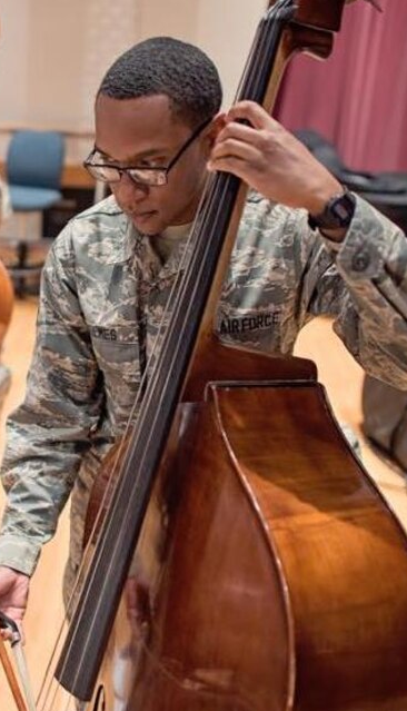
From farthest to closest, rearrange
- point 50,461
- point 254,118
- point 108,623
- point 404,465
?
point 404,465
point 50,461
point 108,623
point 254,118

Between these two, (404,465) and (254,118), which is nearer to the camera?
(254,118)

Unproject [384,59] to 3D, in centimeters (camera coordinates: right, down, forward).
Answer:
(96, -157, 466)

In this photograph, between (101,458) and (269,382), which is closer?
(269,382)

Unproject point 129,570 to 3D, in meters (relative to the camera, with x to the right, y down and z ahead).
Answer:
(-0.08, 0.23, 0.93)

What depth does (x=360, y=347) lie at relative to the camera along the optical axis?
2.99 feet

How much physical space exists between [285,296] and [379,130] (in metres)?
4.05

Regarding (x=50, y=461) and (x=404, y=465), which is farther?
(x=404, y=465)

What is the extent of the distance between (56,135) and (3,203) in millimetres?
2492

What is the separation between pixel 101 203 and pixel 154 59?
24cm

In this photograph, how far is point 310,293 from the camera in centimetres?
104

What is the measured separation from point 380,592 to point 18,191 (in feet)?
13.4

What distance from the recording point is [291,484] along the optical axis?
80cm

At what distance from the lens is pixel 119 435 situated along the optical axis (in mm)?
1140

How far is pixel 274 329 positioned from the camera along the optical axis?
1054 mm

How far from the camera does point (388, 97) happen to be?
15.5ft

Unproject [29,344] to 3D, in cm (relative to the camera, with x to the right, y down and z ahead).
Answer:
(-79, -5, 401)

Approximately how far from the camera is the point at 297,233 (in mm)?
1042

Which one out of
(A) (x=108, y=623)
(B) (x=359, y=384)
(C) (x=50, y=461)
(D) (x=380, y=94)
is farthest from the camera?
(D) (x=380, y=94)

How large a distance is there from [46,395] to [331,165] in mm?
3574

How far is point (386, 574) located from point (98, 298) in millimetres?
495

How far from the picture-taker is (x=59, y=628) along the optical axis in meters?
2.14

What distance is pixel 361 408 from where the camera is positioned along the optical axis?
3321 millimetres
